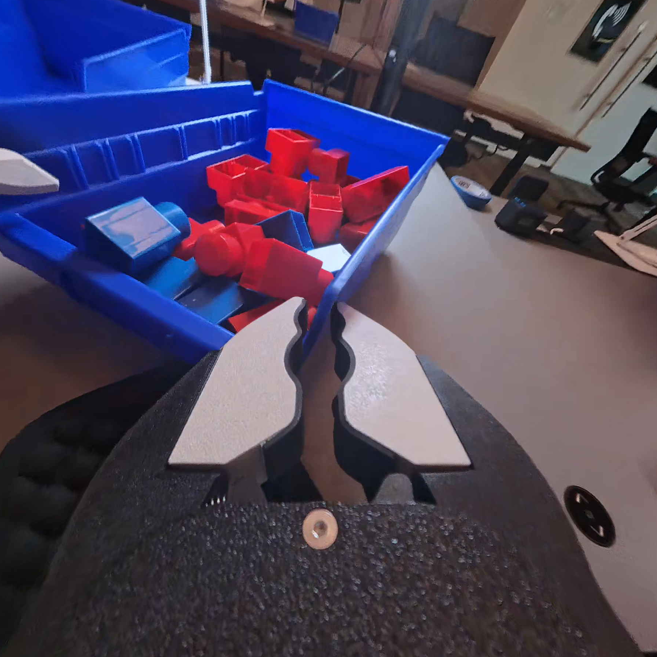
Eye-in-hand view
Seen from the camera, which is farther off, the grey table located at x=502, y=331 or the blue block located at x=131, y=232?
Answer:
the grey table
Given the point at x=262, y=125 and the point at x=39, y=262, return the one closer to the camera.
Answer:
the point at x=39, y=262
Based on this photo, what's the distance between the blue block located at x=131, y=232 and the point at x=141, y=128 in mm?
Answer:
108 mm
